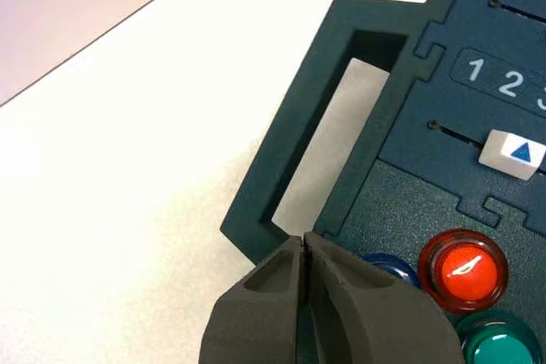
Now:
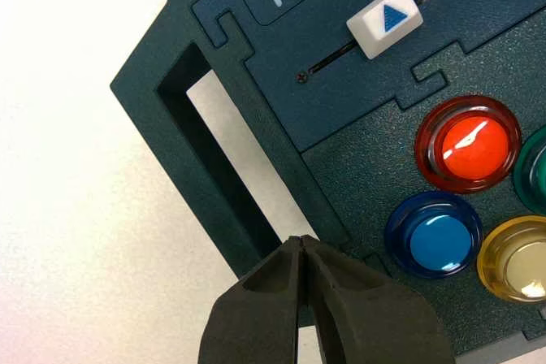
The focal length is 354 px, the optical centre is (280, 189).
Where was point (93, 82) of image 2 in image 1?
[216, 266]
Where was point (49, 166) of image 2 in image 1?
[153, 320]
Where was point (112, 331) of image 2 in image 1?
out of view
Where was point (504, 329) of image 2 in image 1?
out of view
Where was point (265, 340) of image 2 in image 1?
on the gripper
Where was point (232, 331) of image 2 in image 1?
on the gripper
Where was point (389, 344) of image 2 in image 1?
on the gripper
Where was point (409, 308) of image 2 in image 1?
on the gripper
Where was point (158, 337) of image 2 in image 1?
out of view
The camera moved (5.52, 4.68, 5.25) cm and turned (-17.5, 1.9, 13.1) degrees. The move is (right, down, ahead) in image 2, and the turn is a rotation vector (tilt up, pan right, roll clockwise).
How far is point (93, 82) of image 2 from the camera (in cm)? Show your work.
In image 1: (216, 266)
Lens distortion: small
With the camera's turn undone = (216, 266) rotated by (17.5, -1.9, -13.1) degrees = (212, 171)
Shift in x = 212 - 93 = 119 px
Pixels from centre = 212 - 280 = -68 px
Depth = (focal length * move right - pixels from centre * move ahead) / shift = (354 * 5.52 - (-68) * 5.25) / 119 = (1954.08 - (-357)) / 119 = 2311.08 / 119 = 19.4 cm
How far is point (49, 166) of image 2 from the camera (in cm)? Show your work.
In image 1: (153, 320)
Lens distortion: small
With the camera's turn undone = (153, 320) rotated by (17.5, -1.9, -13.1) degrees = (169, 233)
Shift in x = 169 - 49 = 120 px
Pixels from centre = 169 - 280 = -111 px
Depth = (focal length * move right - pixels from centre * move ahead) / shift = (354 * 5.52 - (-111) * 5.25) / 120 = (1954.08 - (-582.75)) / 120 = 2536.83 / 120 = 21.1 cm
